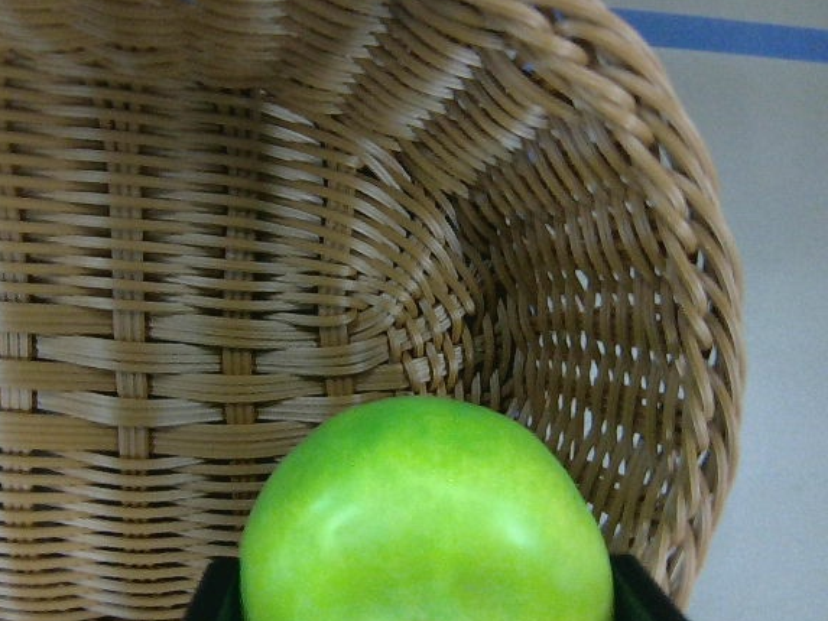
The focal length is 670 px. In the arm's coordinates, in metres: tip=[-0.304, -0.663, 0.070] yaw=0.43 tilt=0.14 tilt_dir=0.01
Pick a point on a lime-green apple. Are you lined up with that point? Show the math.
Lime-green apple: at (421, 548)
Spot straight below the gripper: (417, 581)
Offset right in the picture ≈ -0.003 m
Offset up in the picture ≈ 0.019 m
Picture right, in the arm's axes = (cos(yaw), sin(yaw)) = (cos(0.43), sin(0.43)) = (0.909, 0.417)
Picture up, in the arm's axes = (-sin(yaw), cos(yaw)) = (-0.417, 0.909)
Move = offset right × picture right + offset up × picture up = -0.003 × (0.909, 0.417) + 0.019 × (-0.417, 0.909) = (-0.011, 0.016) m
New position = tip + move = (-0.304, -0.663) + (-0.011, 0.016) = (-0.315, -0.647) m
Distance to move = √((-0.011)² + 0.016²) = 0.019 m
Lined up (within 0.02 m)? 0.019 < 0.02, so yes
